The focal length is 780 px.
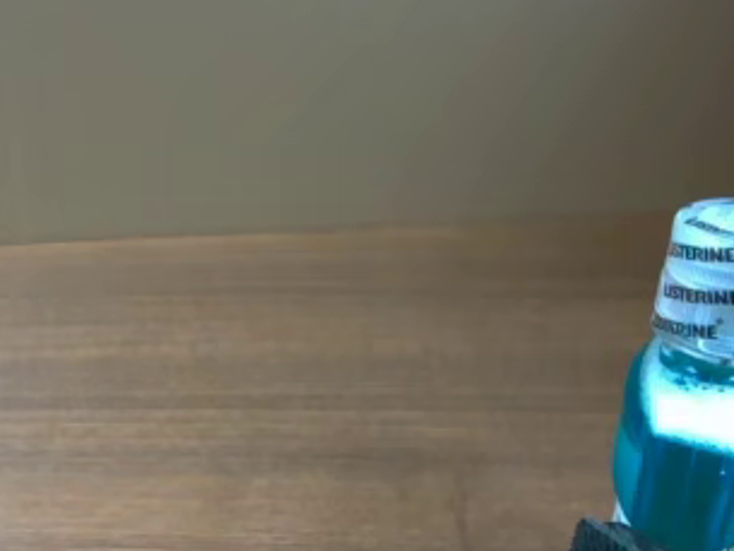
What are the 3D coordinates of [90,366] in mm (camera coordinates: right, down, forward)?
(-168, 56, 454)

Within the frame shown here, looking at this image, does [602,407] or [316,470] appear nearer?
[316,470]

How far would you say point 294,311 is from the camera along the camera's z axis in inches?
20.34

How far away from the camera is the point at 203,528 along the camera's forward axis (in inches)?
13.51

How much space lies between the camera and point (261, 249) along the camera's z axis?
1.967ft

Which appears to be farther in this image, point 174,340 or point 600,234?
point 600,234

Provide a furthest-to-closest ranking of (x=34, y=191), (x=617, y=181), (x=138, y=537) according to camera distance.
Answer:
(x=617, y=181) → (x=34, y=191) → (x=138, y=537)

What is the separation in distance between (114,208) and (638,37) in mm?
402

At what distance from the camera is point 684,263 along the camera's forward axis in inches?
8.08

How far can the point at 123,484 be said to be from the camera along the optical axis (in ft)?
1.195

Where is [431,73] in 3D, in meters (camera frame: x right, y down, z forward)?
(0.044, -0.146, 0.580)

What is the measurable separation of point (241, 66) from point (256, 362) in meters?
0.229

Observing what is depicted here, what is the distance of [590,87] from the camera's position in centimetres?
59.8

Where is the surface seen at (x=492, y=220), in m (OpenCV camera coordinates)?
(0.094, -0.043, 0.640)

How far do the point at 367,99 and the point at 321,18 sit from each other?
69 mm

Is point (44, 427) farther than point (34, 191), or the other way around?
point (34, 191)

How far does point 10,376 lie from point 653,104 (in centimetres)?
48.4

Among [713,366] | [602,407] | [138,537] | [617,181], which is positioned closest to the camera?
[713,366]

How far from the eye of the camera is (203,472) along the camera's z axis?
375mm

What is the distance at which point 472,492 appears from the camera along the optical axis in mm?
372

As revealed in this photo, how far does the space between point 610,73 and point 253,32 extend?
0.254m

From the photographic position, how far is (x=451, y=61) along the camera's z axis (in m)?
0.577

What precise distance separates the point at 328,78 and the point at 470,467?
31.0cm
